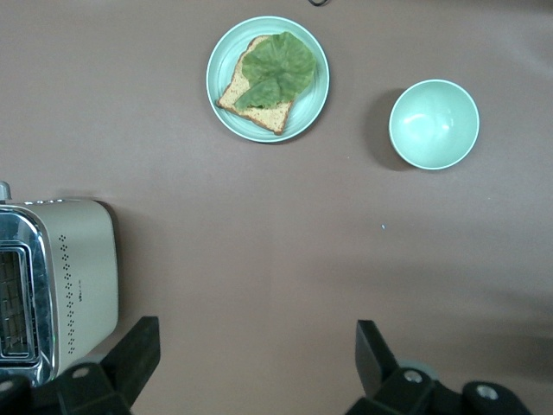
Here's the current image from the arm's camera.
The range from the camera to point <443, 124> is 54.4 centimeters.
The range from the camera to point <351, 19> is 54.9 centimeters.
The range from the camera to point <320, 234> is 58.3 centimeters.
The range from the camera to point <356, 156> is 56.9 centimeters.
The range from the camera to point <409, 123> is 54.8 centimeters.
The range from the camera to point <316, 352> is 60.2 centimeters.
